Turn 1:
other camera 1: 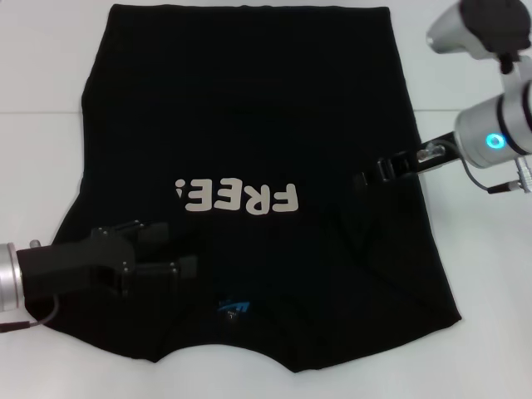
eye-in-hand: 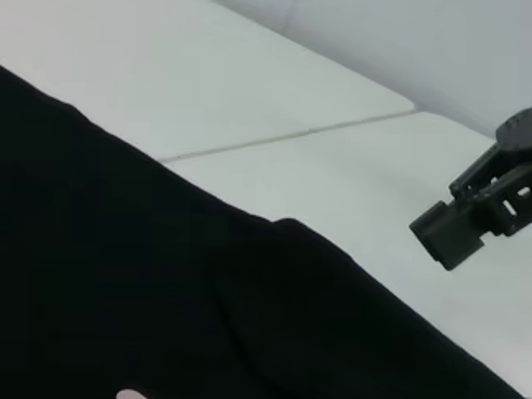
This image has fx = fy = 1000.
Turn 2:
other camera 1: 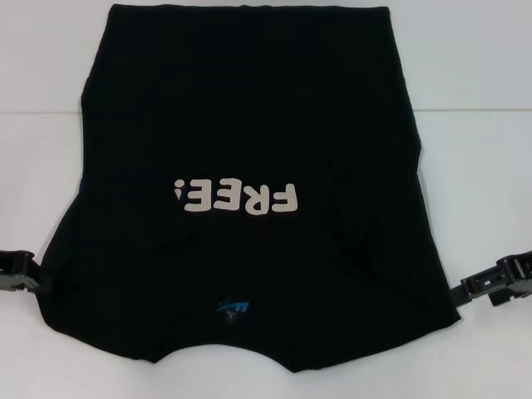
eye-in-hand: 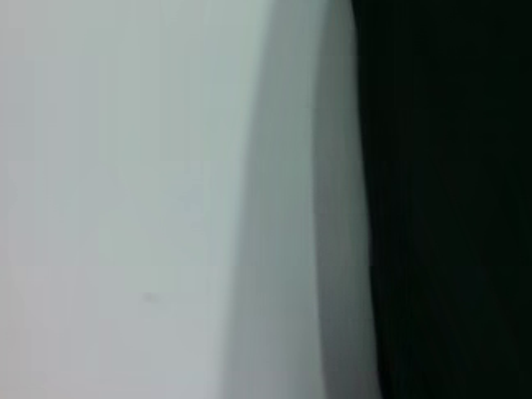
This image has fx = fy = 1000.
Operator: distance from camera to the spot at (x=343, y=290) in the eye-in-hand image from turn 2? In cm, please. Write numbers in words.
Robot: Twenty-two centimetres
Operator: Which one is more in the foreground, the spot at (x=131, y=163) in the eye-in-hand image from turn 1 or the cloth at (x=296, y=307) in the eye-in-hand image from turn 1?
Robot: The cloth at (x=296, y=307) in the eye-in-hand image from turn 1
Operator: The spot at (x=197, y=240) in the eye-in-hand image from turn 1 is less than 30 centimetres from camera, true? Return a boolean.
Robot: False
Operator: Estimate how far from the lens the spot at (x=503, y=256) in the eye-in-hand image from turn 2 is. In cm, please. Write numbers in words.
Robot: Twenty-two centimetres
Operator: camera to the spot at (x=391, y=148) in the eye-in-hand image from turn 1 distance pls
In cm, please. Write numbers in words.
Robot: Seventy-eight centimetres
